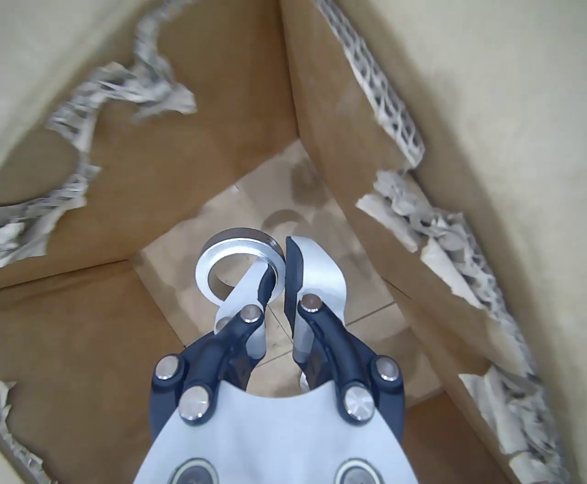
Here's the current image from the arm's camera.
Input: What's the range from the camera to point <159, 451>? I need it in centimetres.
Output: 4.7
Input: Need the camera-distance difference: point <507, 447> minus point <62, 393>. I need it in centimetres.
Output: -5.9
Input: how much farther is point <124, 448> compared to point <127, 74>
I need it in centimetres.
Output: 8.2
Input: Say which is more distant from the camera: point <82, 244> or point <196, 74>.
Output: point <82, 244>
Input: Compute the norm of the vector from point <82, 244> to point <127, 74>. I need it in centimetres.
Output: 13.3
